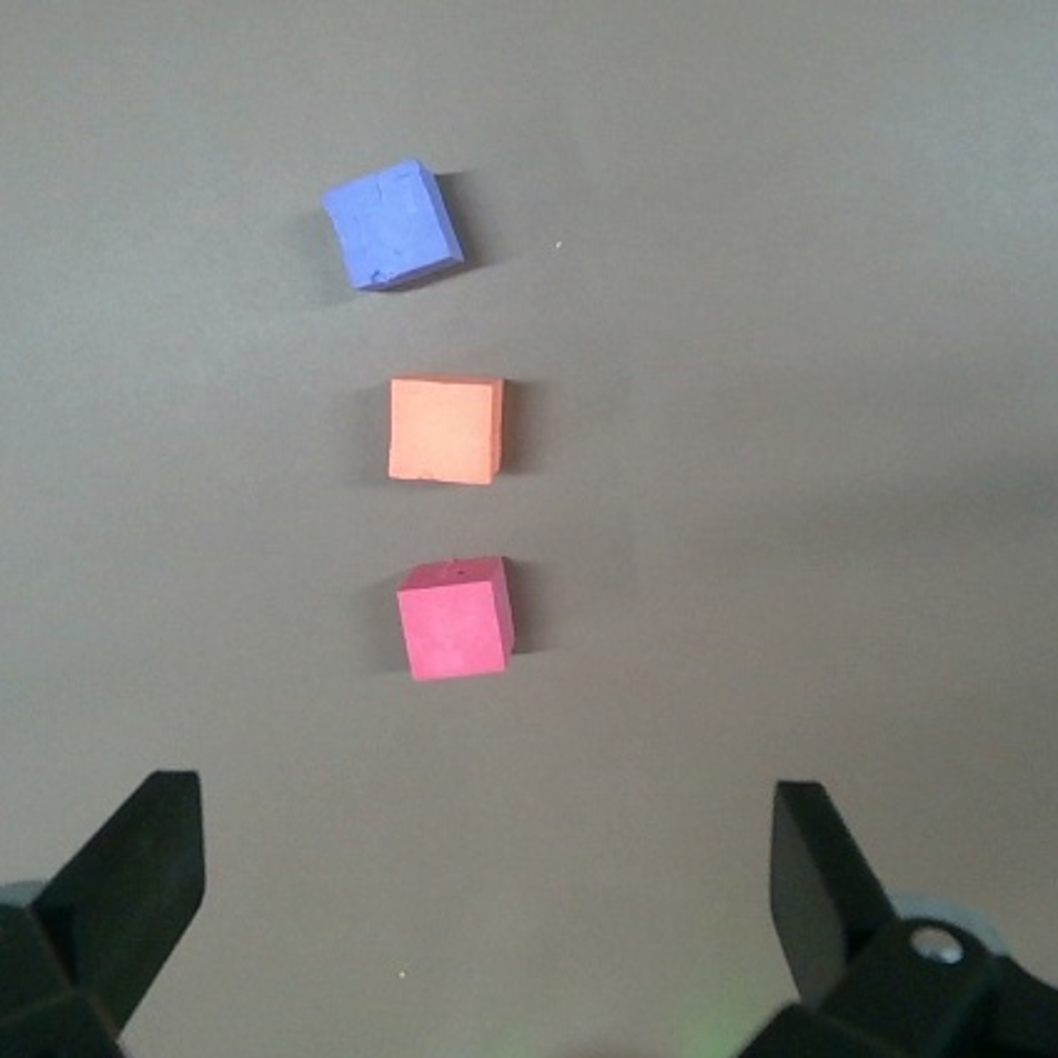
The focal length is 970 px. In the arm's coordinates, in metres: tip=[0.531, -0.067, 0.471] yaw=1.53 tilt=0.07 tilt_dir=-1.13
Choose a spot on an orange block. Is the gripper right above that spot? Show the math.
Orange block: pixel (445, 415)
Spot straight below the gripper: (577, 478)
Offset right in the image ~ -0.076 m
Offset up in the image ~ 0.046 m
Image right, in the arm's axes = (cos(yaw), sin(yaw)) = (cos(1.53), sin(1.53)) = (0.041, 0.999)
Image up, in the arm's axes = (-sin(yaw), cos(yaw)) = (-0.999, 0.041)
Move = offset right * image right + offset up * image up = -0.076 * (0.041, 0.999) + 0.046 * (-0.999, 0.041) = (-0.049, -0.074) m
New position = tip + move = (0.531, -0.067) + (-0.049, -0.074) = (0.482, -0.141) m
Length of the move = sqrt((-0.049)**2 + (-0.074)**2) = 0.089 m
Lined up (within 0.02 m)? 0.089 >= 0.02, so no
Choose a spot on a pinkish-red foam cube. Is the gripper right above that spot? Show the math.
Pinkish-red foam cube: pixel (455, 610)
Spot straight below the gripper: (577, 478)
Offset right in the image ~ -0.074 m
Offset up in the image ~ -0.075 m
Image right, in the arm's axes = (cos(yaw), sin(yaw)) = (cos(1.53), sin(1.53)) = (0.041, 0.999)
Image up, in the arm's axes = (-sin(yaw), cos(yaw)) = (-0.999, 0.041)
Move = offset right * image right + offset up * image up = -0.074 * (0.041, 0.999) + (-0.075) * (-0.999, 0.041) = (0.072, -0.077) m
New position = tip + move = (0.531, -0.067) + (0.072, -0.077) = (0.603, -0.144) m
Length of the move = sqrt(0.072**2 + (-0.077)**2) = 0.105 m
Lined up (within 0.02 m)? 0.105 >= 0.02, so no
